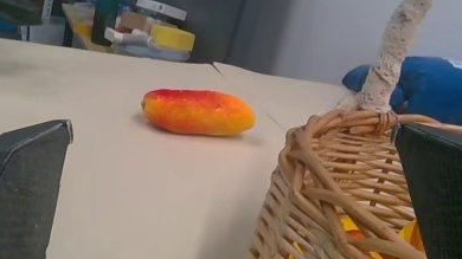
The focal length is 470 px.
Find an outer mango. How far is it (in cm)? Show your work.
Position in the image: (196, 112)
Endpoints: (142, 109), (254, 116)
Apparent size = √((254 − 142)² + (116 − 109)²) = 112 px
Real size ≈ 11.2 cm
Depth = focal length × real size ÷ apparent size = 470 × 11.2 ÷ 112 = 47.0 cm
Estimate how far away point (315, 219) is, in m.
0.18
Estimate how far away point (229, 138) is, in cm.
47.6
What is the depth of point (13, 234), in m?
0.07
